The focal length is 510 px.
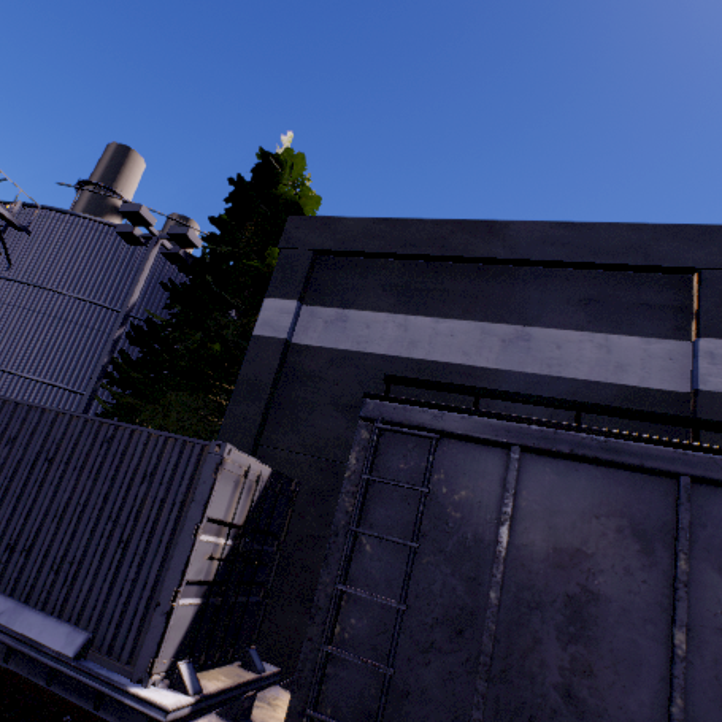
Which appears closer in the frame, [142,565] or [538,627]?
[538,627]

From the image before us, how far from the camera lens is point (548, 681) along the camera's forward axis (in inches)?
163

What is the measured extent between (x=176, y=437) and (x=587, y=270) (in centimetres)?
892

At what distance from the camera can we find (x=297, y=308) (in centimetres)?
1215

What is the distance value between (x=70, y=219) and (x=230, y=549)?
1621 centimetres

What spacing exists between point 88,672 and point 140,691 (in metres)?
0.65

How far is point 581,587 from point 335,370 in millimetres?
7694

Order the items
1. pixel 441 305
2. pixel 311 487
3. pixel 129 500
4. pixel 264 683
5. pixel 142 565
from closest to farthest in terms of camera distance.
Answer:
pixel 142 565 < pixel 129 500 < pixel 264 683 < pixel 311 487 < pixel 441 305

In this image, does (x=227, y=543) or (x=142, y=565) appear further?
(x=227, y=543)

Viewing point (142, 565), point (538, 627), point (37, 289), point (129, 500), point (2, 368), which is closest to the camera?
point (538, 627)

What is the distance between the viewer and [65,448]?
666 centimetres

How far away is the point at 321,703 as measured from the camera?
4.41 meters

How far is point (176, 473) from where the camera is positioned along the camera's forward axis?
20.0 ft

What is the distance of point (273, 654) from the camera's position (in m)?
9.39

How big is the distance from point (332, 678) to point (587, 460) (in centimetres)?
298

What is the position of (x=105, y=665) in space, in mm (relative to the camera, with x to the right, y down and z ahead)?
(-2803, 3333, 5330)

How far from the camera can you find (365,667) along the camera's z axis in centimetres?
444

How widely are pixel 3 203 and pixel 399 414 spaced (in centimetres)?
1969

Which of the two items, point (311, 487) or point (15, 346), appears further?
point (15, 346)

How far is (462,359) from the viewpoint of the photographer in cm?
1084

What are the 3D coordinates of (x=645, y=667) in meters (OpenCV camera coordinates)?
(2.15, 2.34, 4.03)

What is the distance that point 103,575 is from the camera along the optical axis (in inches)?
228

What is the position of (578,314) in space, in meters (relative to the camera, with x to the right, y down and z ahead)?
(4.35, -0.93, 10.64)
